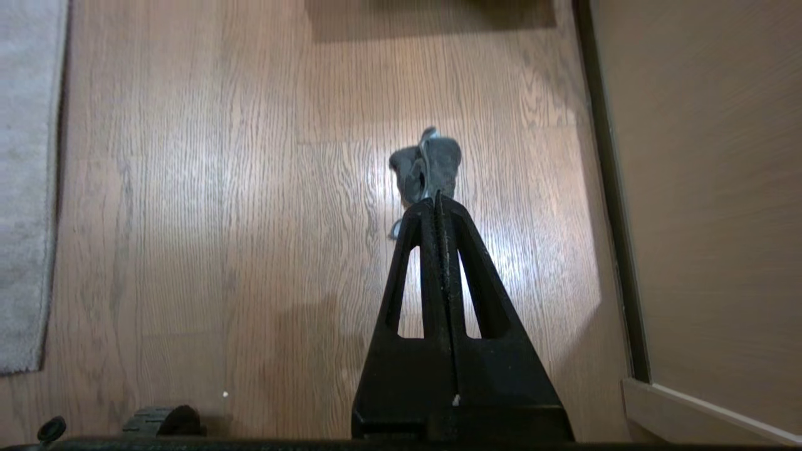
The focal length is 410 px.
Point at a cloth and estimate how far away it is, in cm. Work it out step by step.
Pixel: (433, 164)
Edges: (396, 178), (461, 154)
Apparent size = sqrt((461 - 396)^2 + (178 - 154)^2) = 69 px
True size ≈ 11.1 cm
Distance from the camera = focal length * true size / apparent size = 410 * 11.1 / 69 = 66.0 cm
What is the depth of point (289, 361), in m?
0.616
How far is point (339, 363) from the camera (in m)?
0.616
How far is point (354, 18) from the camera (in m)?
0.724
